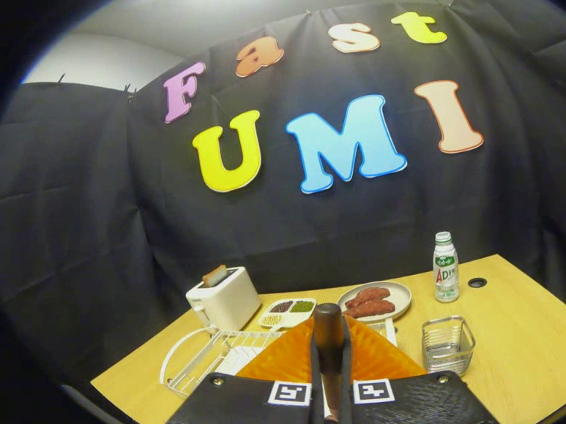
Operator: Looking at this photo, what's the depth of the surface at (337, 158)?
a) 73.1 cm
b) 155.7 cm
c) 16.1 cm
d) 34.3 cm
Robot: a
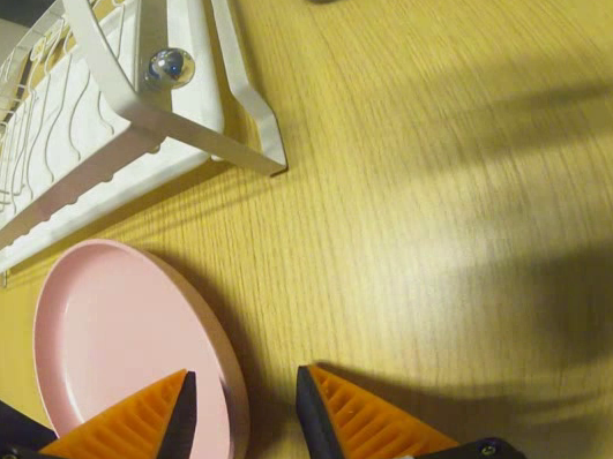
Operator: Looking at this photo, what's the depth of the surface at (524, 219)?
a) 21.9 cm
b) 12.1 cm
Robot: b
